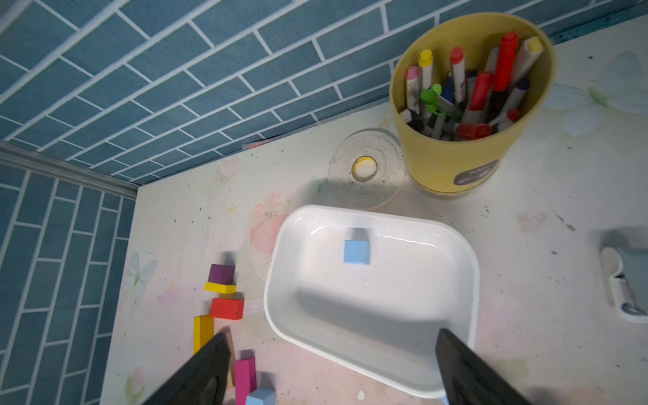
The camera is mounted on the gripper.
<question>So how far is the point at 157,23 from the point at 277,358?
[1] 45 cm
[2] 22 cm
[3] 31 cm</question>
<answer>1</answer>
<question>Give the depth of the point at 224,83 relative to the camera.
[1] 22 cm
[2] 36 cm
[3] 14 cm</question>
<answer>2</answer>
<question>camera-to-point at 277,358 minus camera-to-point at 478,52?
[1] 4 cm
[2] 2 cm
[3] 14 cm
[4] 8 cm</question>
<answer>3</answer>
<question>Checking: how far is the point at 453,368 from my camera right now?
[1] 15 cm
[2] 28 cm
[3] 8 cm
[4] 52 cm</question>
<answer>3</answer>
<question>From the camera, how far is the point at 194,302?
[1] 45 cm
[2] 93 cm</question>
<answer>1</answer>
